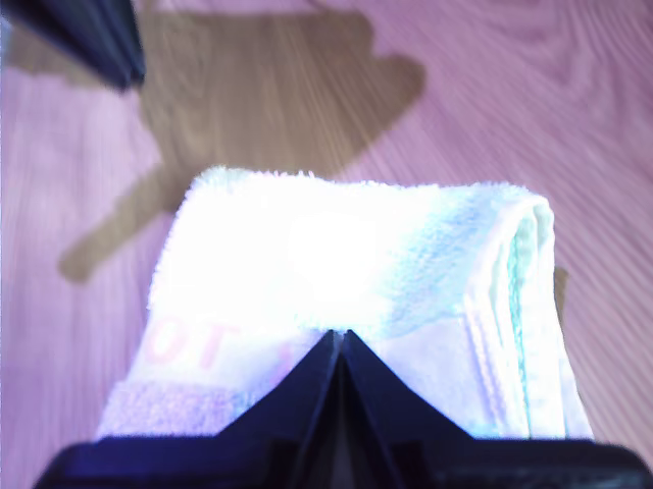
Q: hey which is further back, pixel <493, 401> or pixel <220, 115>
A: pixel <220, 115>
